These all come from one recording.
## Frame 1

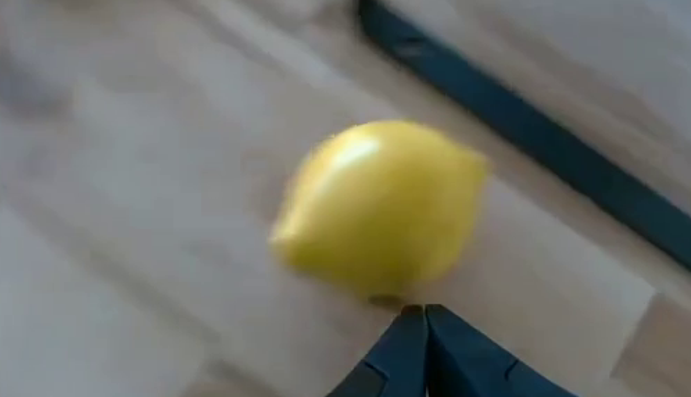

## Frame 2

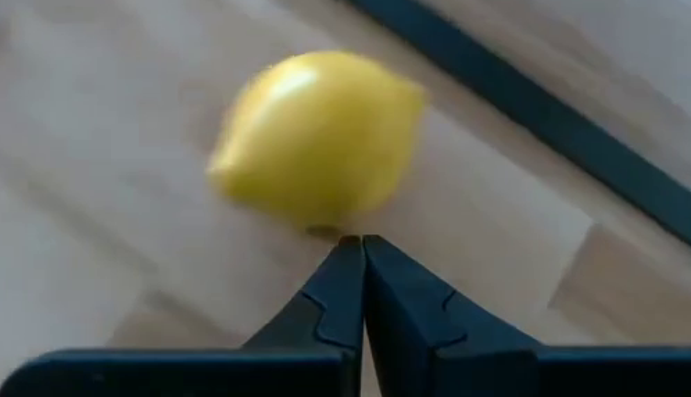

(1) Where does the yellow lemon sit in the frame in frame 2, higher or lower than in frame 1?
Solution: Higher.
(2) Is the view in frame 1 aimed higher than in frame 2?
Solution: Yes.
